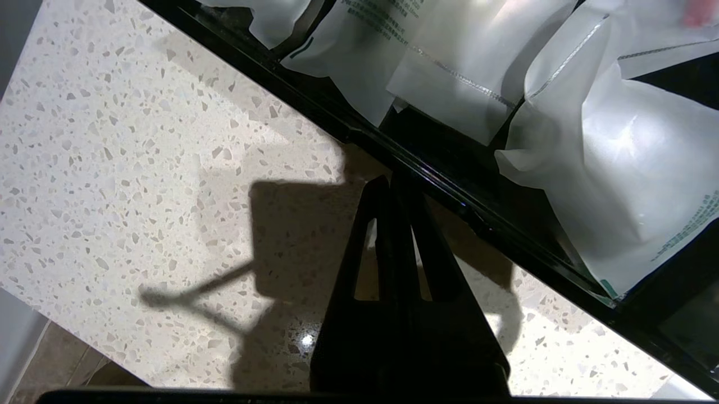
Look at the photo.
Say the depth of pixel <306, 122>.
0.155 m
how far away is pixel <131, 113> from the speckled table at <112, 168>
0.028 m
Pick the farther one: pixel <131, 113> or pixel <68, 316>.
pixel <68, 316>
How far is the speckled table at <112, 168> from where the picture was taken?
0.168 m
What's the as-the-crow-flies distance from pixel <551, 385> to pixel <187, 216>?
0.186 m
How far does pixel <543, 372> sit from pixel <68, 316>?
0.236 m
